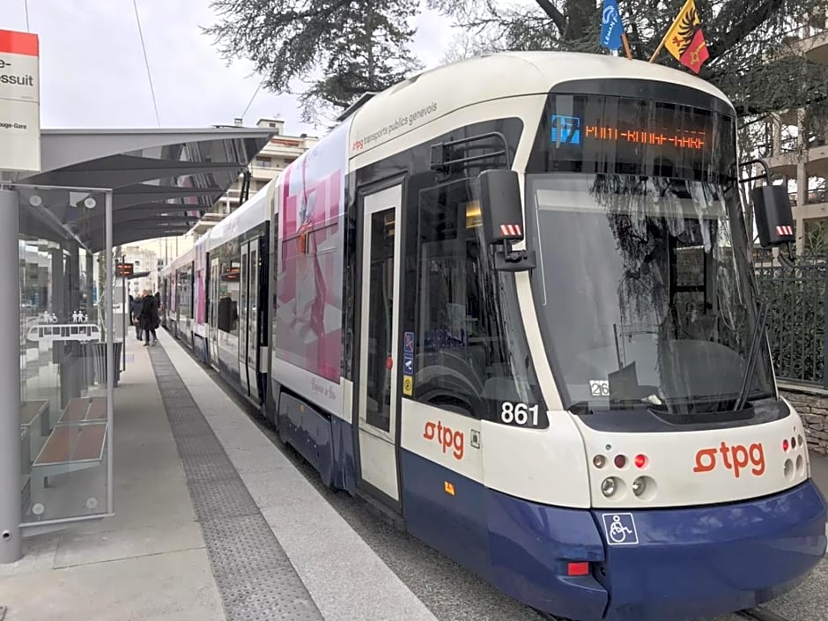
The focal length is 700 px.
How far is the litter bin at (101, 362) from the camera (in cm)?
569.9
